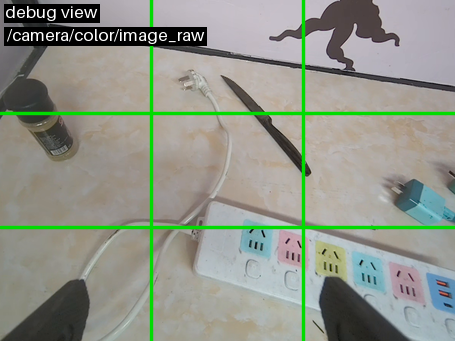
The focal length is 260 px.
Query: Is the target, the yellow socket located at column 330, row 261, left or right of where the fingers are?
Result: right
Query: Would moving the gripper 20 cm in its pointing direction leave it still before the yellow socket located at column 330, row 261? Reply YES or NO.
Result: NO
